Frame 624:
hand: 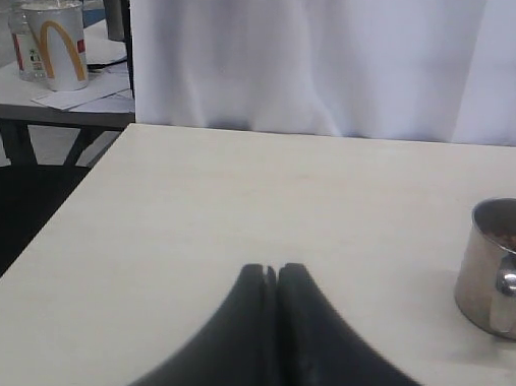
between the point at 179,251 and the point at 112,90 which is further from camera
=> I'd go with the point at 112,90.
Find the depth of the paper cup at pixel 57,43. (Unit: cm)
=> I'd say 82.3cm.
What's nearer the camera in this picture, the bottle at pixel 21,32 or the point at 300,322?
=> Should be the point at 300,322.
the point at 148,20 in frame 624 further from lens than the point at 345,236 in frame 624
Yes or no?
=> yes
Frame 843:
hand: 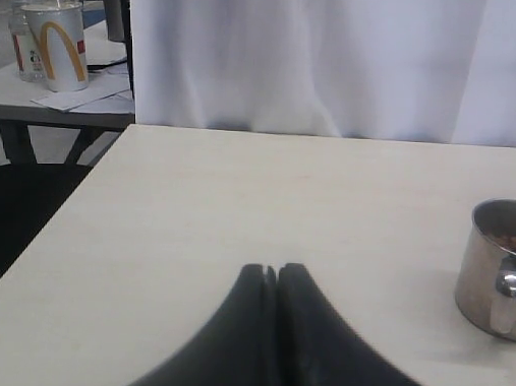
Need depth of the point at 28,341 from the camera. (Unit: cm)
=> Around 36.9cm.
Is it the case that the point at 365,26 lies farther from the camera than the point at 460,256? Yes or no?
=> yes
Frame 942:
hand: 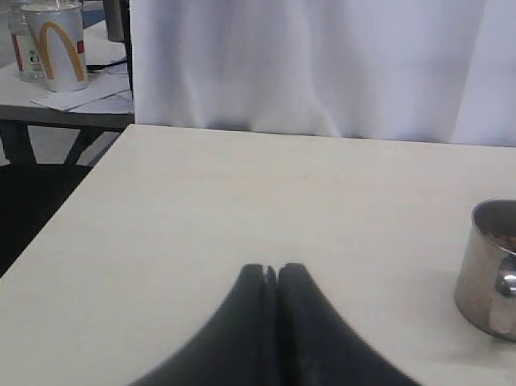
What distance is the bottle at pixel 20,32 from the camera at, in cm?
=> 89.4cm, roughly.
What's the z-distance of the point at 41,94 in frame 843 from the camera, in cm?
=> That's 85.1cm.
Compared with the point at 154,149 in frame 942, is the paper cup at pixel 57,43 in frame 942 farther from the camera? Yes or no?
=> yes
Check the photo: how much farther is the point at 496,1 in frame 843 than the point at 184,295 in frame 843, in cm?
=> Roughly 17.6cm farther from the camera.
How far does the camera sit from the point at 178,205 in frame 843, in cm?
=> About 53.1cm.
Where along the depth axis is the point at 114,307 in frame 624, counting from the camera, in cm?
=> Looks like 39.7cm.
